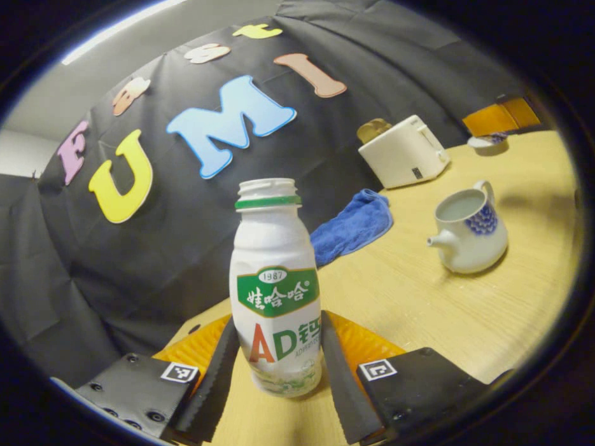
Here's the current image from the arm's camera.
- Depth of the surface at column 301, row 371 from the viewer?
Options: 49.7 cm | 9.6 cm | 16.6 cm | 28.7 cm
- 9.6 cm
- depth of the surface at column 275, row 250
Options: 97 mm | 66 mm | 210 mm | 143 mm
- 97 mm
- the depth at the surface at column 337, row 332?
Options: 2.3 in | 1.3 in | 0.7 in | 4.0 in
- 4.0 in
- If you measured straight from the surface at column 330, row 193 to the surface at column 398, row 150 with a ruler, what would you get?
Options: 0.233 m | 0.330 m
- 0.233 m
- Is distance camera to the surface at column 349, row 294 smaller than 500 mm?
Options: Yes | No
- Yes
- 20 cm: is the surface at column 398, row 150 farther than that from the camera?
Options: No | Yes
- Yes
